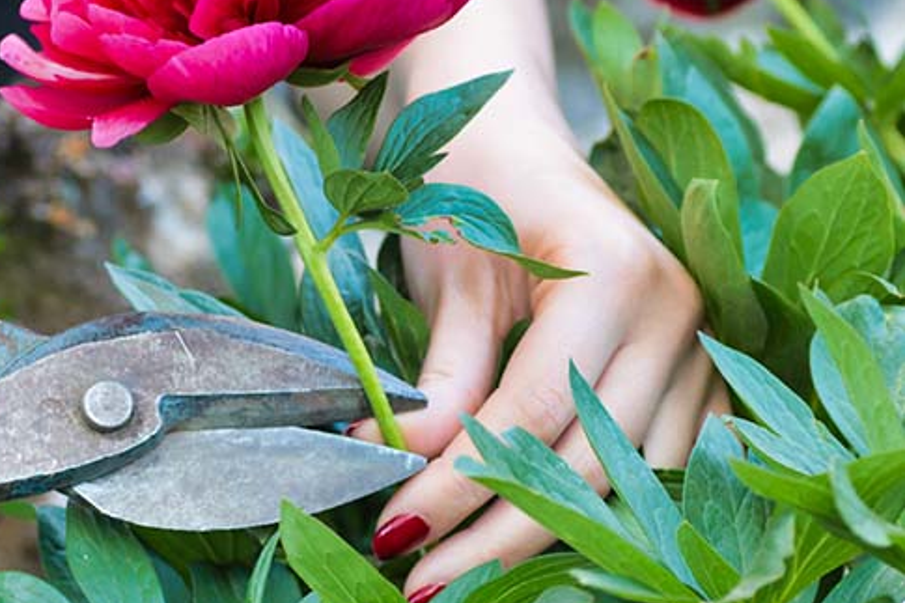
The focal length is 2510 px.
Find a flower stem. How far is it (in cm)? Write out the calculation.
Pixel: (320, 271)
Endpoints: (249, 103), (398, 447)
Size in pixels = √((398 − 249)² + (447 − 103)²) = 375 px
Physical size ≈ 9.8 cm
Depth = focal length × physical size / size in pixels = 2510 × 9.8 / 375 = 65.6 cm
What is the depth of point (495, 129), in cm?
80.0
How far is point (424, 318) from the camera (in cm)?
75.4
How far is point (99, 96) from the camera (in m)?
0.65
